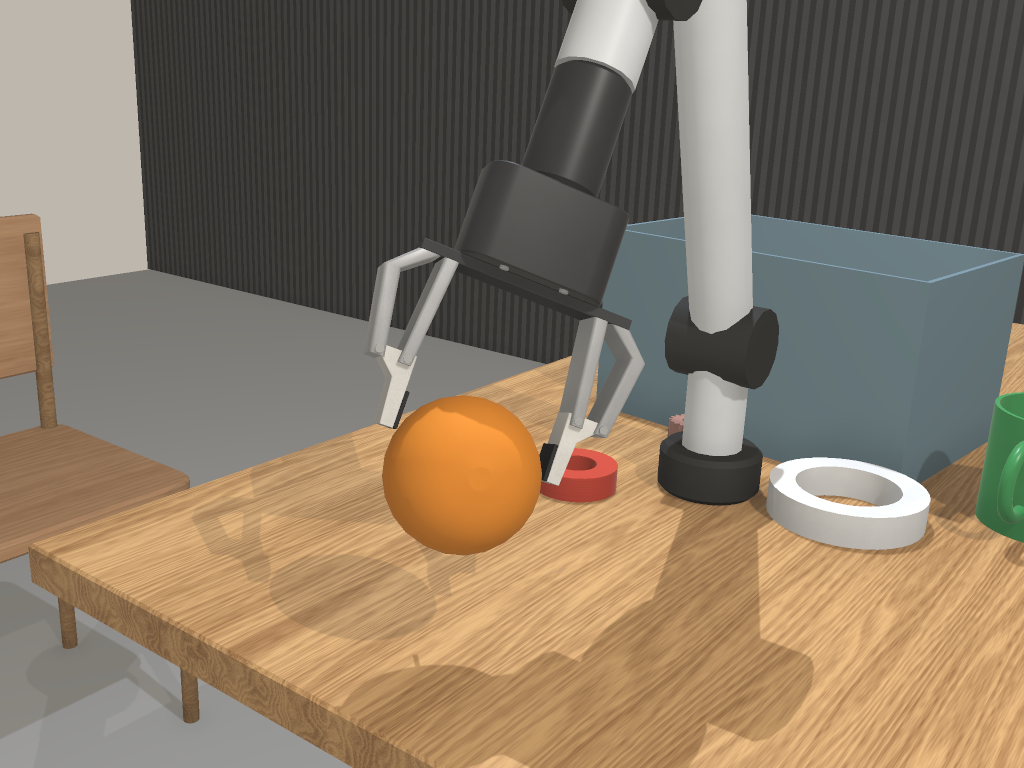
* **distance from camera to point column 5, row 452:** 183.3 centimetres
* **distance from camera to point column 441, row 130:** 421.0 centimetres
* **distance from camera to point column 339, row 425:** 338.3 centimetres
* **distance from camera to point column 536, row 529:** 74.4 centimetres
* **distance from camera to point column 801, row 389:** 86.3 centimetres
* **distance from camera to point column 505, row 455:** 51.8 centimetres
* **depth at point column 813, row 647:** 60.7 centimetres
